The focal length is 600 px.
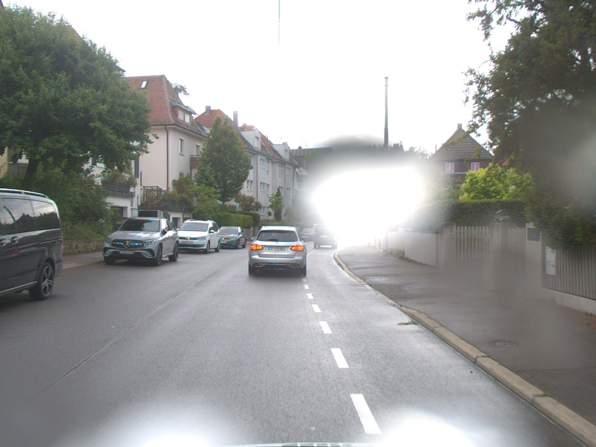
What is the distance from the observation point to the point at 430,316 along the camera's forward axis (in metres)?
8.98

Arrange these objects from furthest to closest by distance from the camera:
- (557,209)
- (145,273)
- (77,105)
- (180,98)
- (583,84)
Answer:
(180,98) → (77,105) → (145,273) → (557,209) → (583,84)

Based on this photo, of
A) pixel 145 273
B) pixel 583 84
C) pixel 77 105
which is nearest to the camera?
pixel 583 84

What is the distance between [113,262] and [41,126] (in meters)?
5.59

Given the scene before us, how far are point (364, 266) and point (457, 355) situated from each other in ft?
47.8

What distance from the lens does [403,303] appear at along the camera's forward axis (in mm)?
11038

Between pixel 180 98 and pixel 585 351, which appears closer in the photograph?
pixel 585 351

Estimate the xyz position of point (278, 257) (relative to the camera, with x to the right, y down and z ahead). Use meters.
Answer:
(-0.56, 0.91, 17.04)

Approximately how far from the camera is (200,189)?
5230 cm

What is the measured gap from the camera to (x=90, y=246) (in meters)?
25.6

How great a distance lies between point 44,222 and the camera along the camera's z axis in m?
11.2

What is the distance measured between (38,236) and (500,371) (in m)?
8.35

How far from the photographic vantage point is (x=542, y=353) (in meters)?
6.47

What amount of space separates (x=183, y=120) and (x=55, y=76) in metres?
35.7

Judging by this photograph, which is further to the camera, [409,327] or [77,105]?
[77,105]

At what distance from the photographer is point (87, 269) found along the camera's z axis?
17.6 metres

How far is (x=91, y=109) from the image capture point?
21.5m

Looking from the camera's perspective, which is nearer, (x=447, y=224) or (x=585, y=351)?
(x=585, y=351)

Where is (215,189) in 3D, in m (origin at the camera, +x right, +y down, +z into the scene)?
(-7.48, -2.92, 54.57)

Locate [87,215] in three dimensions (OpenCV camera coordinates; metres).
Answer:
(-10.31, -0.38, 29.42)

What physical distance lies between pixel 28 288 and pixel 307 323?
5.39 m

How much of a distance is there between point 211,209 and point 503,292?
41.6 m

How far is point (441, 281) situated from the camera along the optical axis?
49.1 feet
